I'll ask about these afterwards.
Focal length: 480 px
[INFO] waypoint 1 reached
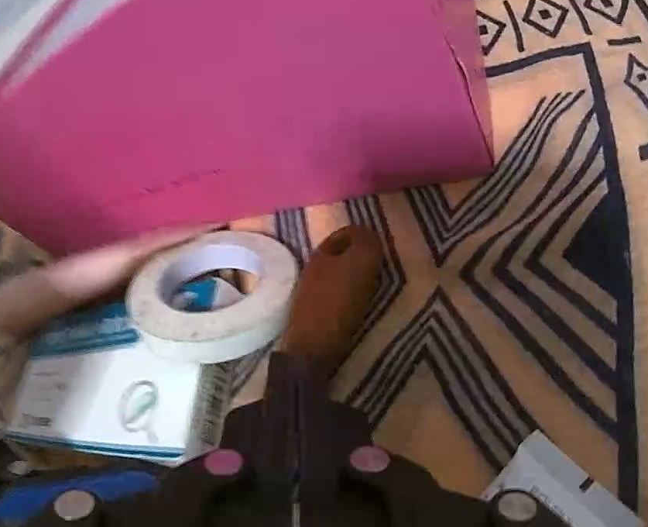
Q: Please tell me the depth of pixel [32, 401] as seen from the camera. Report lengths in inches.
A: ~7.0 inches
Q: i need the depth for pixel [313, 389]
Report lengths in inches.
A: ~4.2 inches
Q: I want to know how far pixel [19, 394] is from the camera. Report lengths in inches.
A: ~7.3 inches
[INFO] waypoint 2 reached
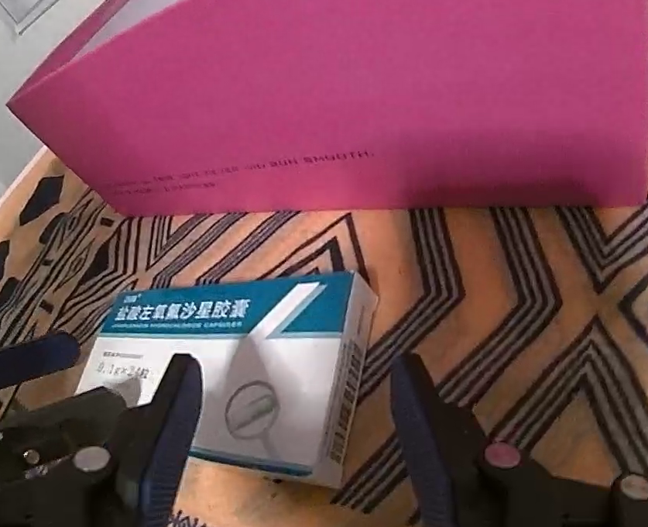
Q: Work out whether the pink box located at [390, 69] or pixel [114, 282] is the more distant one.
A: Pixel [114, 282]
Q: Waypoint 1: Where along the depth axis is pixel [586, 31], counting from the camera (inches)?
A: ~6.5 inches
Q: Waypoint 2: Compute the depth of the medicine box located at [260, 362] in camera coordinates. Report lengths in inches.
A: ~5.6 inches
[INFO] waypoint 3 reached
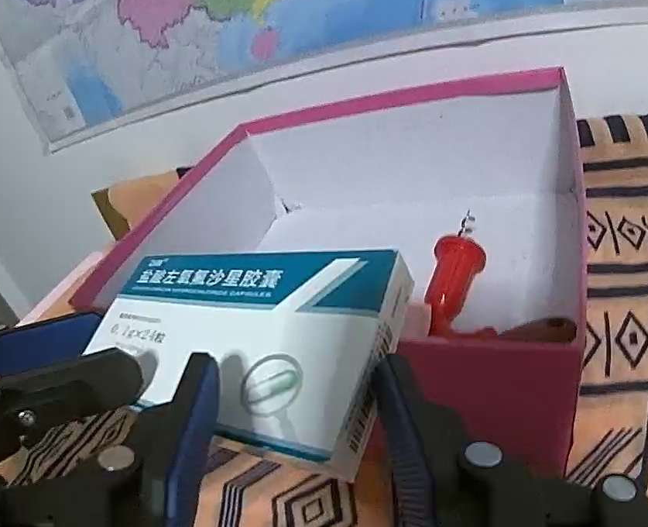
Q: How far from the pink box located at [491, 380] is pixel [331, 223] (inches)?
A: ~11.6 inches
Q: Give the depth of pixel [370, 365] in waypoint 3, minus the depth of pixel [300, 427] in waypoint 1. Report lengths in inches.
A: 1.1 inches
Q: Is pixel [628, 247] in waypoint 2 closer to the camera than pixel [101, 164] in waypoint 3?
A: Yes
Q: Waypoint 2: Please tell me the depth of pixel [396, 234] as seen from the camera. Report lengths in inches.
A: ~6.9 inches
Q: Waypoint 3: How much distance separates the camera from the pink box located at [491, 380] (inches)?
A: ~6.1 inches
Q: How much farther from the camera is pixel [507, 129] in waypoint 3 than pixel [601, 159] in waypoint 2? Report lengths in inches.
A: 8.0 inches
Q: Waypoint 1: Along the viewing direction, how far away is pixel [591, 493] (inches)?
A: ~3.4 inches
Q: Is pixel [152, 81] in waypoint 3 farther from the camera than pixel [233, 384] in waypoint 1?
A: Yes
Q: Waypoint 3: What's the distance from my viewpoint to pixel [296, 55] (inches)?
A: ~16.3 inches
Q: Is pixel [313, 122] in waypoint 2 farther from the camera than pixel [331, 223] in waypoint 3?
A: No
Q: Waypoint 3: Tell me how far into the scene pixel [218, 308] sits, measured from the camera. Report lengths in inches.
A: ~6.0 inches
